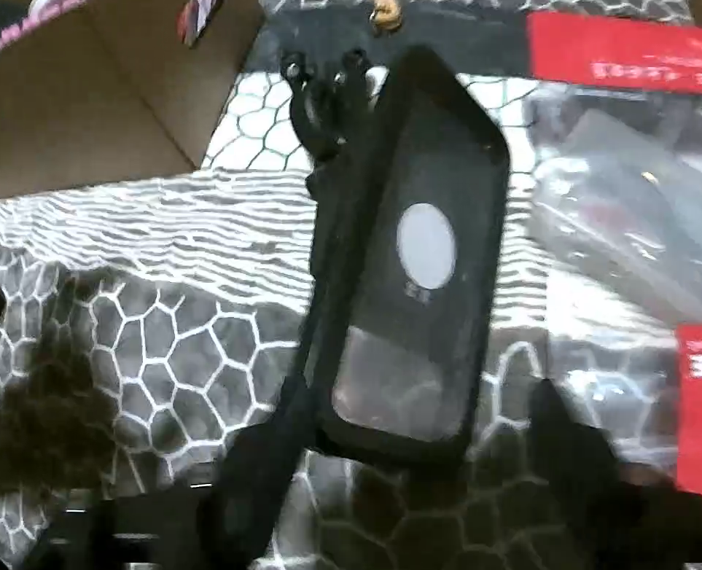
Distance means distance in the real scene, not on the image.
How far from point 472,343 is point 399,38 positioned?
248 millimetres

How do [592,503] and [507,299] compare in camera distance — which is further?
[507,299]

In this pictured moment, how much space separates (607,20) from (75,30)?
0.958ft

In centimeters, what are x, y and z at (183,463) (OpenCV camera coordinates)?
(-9.4, 9.6, 22.1)

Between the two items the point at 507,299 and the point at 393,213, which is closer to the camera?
the point at 393,213

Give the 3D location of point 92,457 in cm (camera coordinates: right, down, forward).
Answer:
(-16.3, 10.5, 23.0)

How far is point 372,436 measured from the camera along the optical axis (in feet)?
0.500

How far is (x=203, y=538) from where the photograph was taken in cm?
6.6

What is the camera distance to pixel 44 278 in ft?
0.981

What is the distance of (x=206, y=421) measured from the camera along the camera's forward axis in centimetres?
22.8

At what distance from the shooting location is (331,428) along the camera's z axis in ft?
0.462

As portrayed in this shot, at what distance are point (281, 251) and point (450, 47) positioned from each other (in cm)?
19.8

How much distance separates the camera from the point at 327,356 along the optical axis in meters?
0.144

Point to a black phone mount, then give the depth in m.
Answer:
(414, 257), 0.178 m

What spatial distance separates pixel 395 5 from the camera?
1.047 ft

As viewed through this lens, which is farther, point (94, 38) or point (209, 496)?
point (94, 38)

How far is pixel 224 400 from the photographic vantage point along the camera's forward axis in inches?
9.06

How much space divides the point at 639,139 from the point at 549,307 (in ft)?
0.350
